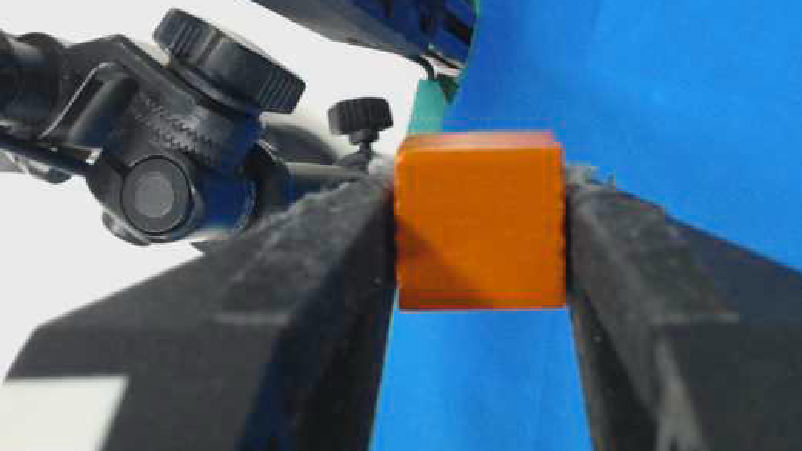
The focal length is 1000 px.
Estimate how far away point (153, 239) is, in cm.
27.4
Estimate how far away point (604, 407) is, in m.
0.123
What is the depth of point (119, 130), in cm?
28.0
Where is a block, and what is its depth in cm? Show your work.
Pixel: (481, 196)
Edge pixels: (397, 220), (564, 220)
Size in pixels = 564 - 397 = 167 px
Actual size ≈ 2.2 cm
Depth = focal length · actual size / size in pixels = 1000 · 2.2 / 167 = 13.2 cm
